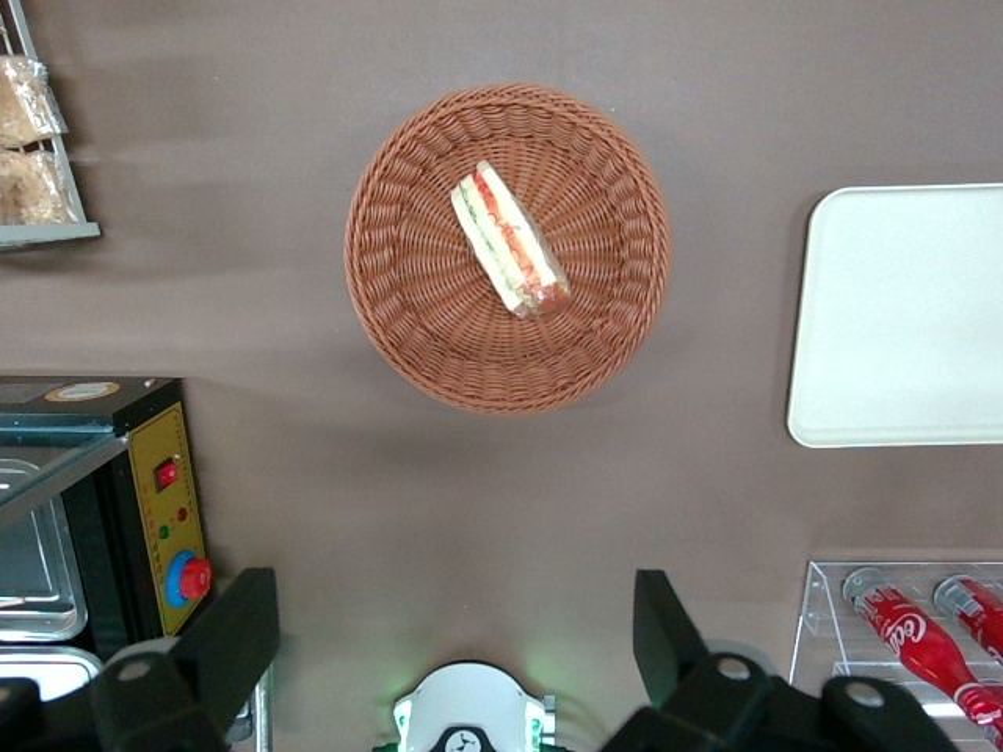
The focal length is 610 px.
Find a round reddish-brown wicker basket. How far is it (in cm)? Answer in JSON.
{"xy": [409, 314], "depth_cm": 60.1}
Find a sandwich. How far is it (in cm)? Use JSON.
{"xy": [510, 238], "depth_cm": 49.5}
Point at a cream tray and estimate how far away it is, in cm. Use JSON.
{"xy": [901, 314], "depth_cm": 60.6}
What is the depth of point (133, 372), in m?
0.64
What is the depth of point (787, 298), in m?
0.61
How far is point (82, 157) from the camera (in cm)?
57.7
